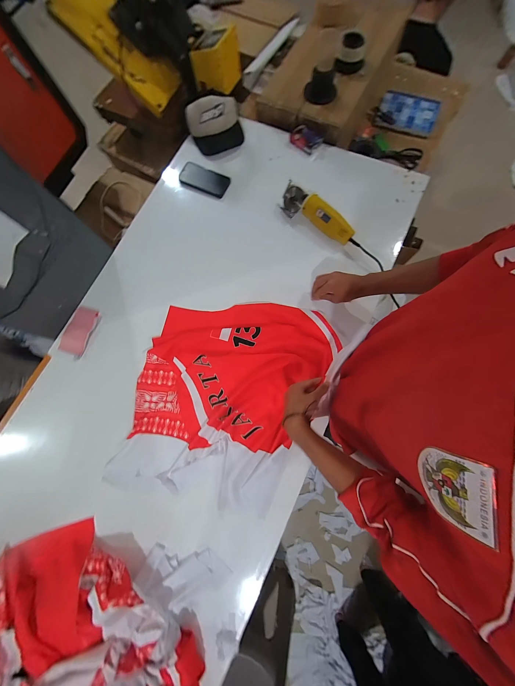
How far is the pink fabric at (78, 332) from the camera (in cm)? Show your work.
Edges: (90, 308), (67, 354)
Physical size parallel to the image plane: about 14.8 cm
Apparent size = sqrt((90 - 67)^2 + (354 - 308)^2) = 51 px
Focal length: about 230 px
Distance = focal length * physical size / apparent size = 230 * 14.8 / 51 = 66.7 cm
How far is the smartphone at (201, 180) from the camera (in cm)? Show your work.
Edges: (180, 171), (227, 190)
Physical size parallel to the image plane: about 16.5 cm
Apparent size = sqrt((227 - 180)^2 + (190 - 171)^2) = 51 px
Distance = focal length * physical size / apparent size = 230 * 16.5 / 51 = 74.4 cm
